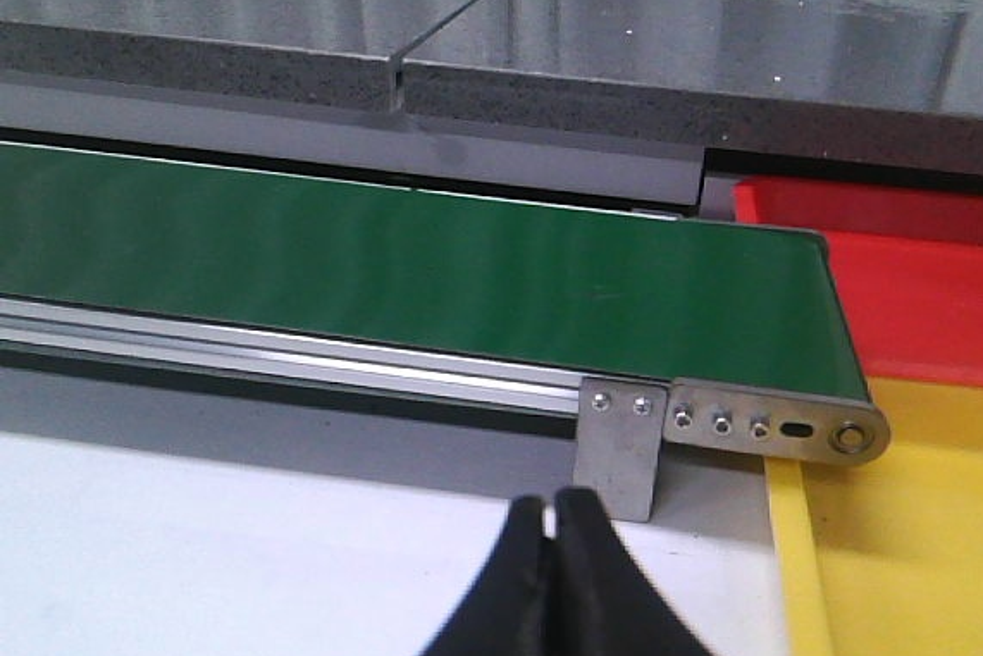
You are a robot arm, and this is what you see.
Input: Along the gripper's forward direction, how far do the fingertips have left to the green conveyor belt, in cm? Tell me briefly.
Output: Something like 26.5cm.
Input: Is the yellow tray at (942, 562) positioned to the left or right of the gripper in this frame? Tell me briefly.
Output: Confirmed: right.
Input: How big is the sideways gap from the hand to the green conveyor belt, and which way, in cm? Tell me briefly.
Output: 4.3cm to the left, more or less.
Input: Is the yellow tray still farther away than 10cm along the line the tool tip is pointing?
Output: Yes
